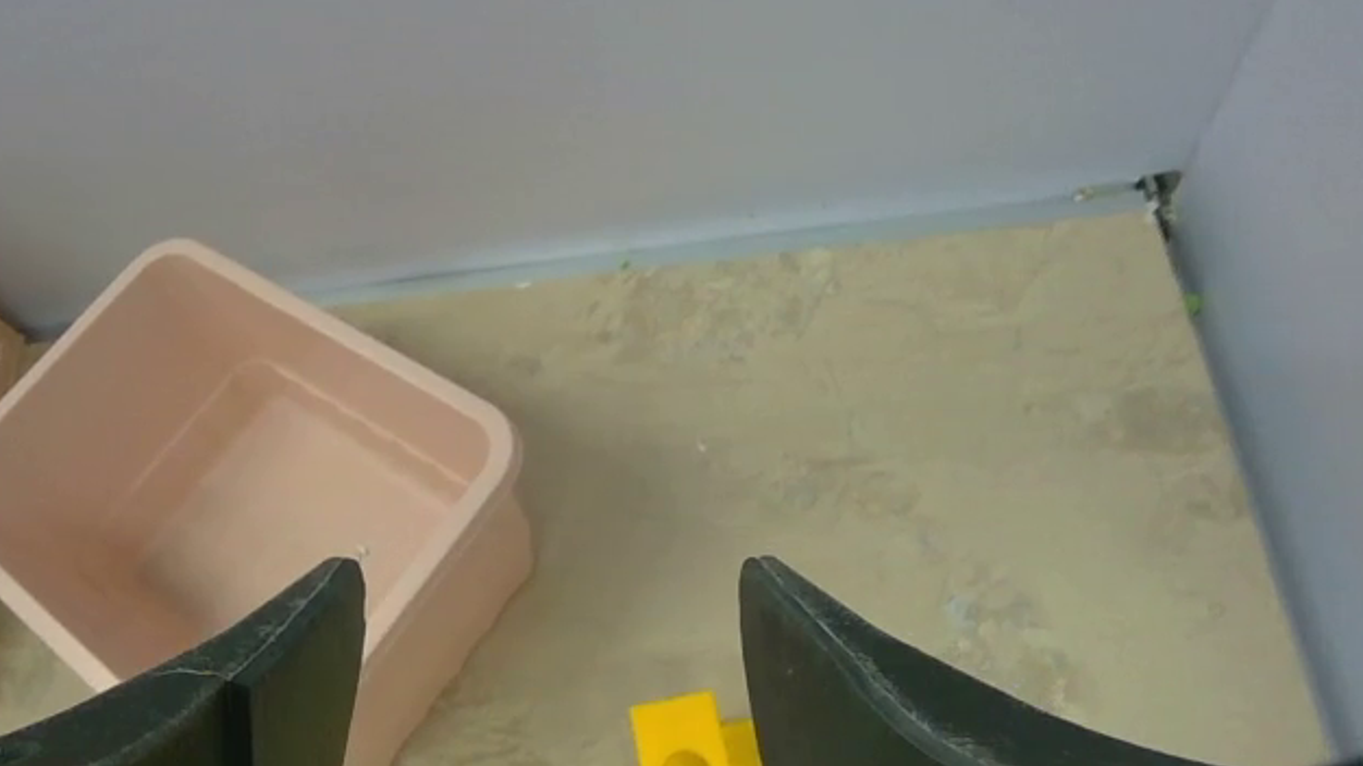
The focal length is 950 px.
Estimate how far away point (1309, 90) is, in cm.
46.0
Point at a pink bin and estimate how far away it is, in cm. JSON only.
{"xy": [225, 445], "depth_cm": 65.0}
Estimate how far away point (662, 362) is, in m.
0.61
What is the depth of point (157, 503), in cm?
62.8
